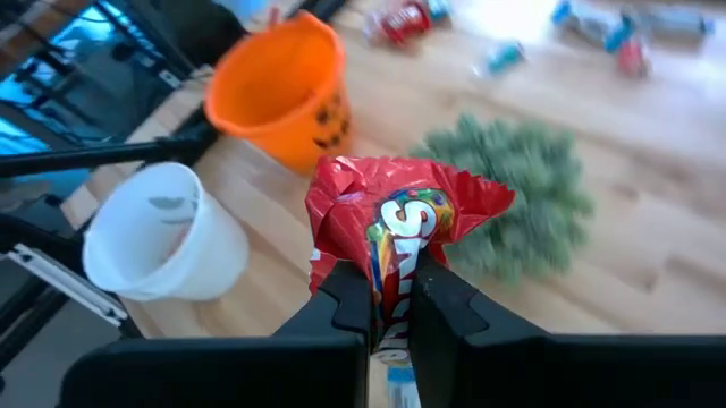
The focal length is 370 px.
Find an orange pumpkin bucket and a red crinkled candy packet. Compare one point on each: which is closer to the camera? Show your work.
Orange pumpkin bucket: at (276, 105), depth ≈ 50.4 cm
Red crinkled candy packet: at (391, 205), depth ≈ 9.0 cm
Depths: 9.0 < 50.4
Answer: red crinkled candy packet
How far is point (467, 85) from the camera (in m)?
0.48
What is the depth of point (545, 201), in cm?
25.2
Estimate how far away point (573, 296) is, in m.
0.33
